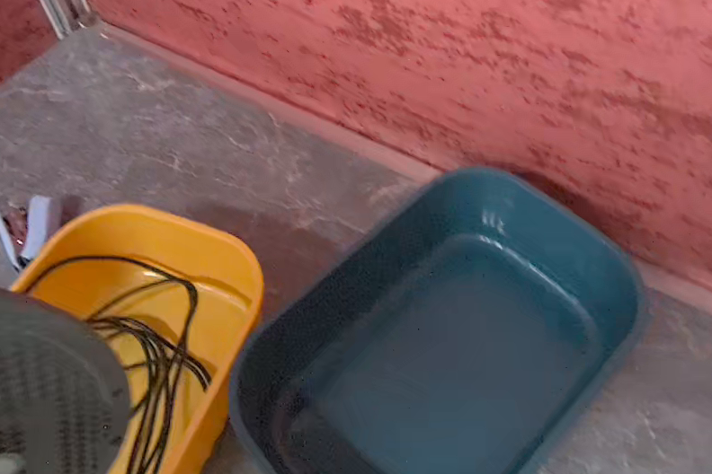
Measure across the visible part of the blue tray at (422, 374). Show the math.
Real size ≈ 17.0 cm
Edges: (326, 274), (544, 455)
Size in pixels = √((544 - 326)² + (455 - 274)²) = 283 px
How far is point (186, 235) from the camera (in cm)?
42.9
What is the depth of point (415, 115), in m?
0.516
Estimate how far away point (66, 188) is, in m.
0.545
